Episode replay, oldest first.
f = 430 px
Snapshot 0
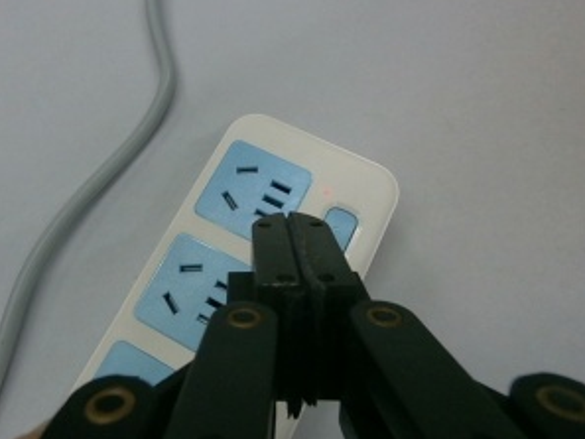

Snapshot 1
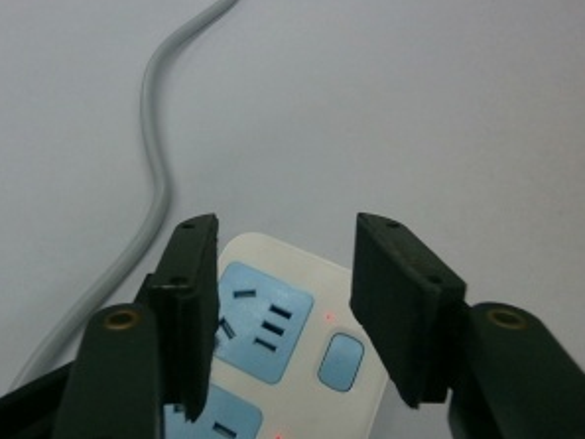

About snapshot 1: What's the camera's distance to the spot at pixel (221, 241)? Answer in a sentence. In camera coordinates, the spot at pixel (221, 241) has a depth of 200 mm.
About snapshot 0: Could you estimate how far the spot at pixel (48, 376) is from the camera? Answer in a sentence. Measured from the camera, the spot at pixel (48, 376) is 168 mm away.
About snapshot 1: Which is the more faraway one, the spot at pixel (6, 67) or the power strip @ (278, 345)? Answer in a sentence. From the camera's viewpoint, the farther of the spot at pixel (6, 67) and the power strip @ (278, 345) is the spot at pixel (6, 67).
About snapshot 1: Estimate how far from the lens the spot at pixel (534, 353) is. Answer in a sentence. The spot at pixel (534, 353) appears at a camera distance of 66 mm.
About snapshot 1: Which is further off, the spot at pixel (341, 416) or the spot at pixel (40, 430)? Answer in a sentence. When the spot at pixel (341, 416) and the spot at pixel (40, 430) are compared by camera distance, the farther is the spot at pixel (341, 416).
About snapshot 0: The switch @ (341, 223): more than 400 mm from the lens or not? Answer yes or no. No
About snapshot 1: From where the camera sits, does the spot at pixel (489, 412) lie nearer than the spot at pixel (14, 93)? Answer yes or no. Yes
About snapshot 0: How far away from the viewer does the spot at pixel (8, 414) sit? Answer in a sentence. The z-distance from the camera to the spot at pixel (8, 414) is 163 mm.
